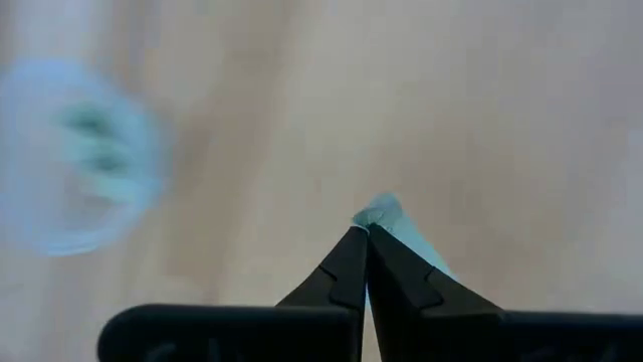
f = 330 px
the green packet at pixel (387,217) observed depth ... 20.0 cm
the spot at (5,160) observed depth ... 25.0 cm
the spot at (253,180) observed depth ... 21.6 cm
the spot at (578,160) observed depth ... 17.9 cm
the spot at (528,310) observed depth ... 19.2 cm
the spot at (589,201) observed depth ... 18.0 cm
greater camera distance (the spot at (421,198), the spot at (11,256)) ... The spot at (11,256)
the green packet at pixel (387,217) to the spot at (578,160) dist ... 11.0 cm
